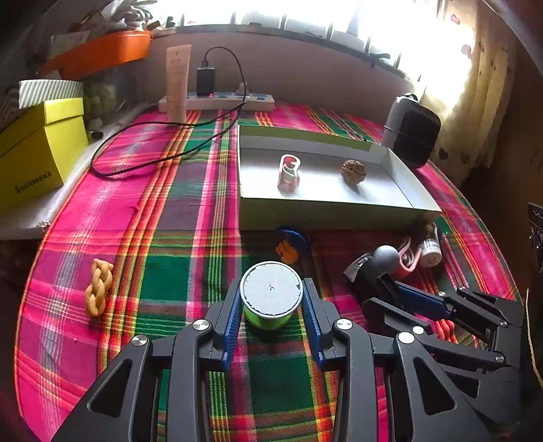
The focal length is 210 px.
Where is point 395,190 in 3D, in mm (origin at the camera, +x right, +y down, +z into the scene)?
(184, -61, 267)

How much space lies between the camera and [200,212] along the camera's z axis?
182 millimetres

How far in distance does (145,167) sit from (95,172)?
0.081 meters

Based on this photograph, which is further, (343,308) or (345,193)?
(345,193)

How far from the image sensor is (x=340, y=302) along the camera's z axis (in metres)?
0.145

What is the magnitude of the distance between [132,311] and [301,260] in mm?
134

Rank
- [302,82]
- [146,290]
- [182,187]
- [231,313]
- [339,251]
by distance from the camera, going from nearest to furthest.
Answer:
[231,313] < [146,290] < [339,251] < [182,187] < [302,82]

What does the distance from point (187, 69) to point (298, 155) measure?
0.236 metres

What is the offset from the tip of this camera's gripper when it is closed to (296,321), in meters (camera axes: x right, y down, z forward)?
(0.017, 0.026, 0.001)

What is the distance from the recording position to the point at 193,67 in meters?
0.407

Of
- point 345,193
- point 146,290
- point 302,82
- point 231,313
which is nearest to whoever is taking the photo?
point 231,313

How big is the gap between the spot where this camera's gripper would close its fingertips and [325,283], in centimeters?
4.8

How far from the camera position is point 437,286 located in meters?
0.165

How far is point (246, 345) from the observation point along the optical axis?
0.382 ft

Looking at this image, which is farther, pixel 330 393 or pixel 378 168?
pixel 378 168

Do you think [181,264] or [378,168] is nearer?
[181,264]

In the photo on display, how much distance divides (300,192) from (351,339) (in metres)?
0.172

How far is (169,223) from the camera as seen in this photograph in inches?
6.64

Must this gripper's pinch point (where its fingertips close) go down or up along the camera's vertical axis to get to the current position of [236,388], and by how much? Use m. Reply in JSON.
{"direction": "down", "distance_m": 0.058}

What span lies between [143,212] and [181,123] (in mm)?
203

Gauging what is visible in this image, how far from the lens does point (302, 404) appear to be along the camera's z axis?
0.094m

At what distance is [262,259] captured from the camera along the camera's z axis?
0.527 ft

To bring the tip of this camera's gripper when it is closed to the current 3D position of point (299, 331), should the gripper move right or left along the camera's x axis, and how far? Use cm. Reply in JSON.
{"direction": "right", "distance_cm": 1.9}

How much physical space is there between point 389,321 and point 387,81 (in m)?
0.755

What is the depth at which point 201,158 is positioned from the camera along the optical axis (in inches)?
9.48

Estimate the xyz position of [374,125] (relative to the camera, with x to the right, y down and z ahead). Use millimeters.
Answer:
(315, -324, 526)

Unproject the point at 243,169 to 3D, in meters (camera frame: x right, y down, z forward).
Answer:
(-0.032, -0.070, 0.231)
